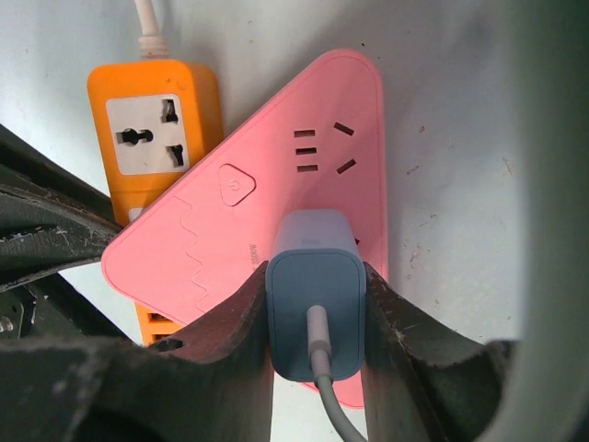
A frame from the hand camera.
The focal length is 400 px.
Query: With left and right reversed by mistake, which of the orange socket block @ column 151, row 96 or the pink triangular power strip would be picked as 'the one on the right'?
Result: The orange socket block.
Query: Suppose someone at the camera is told the orange socket block @ column 151, row 96 is rightward of the pink triangular power strip. Were they told the truth?
Result: No.
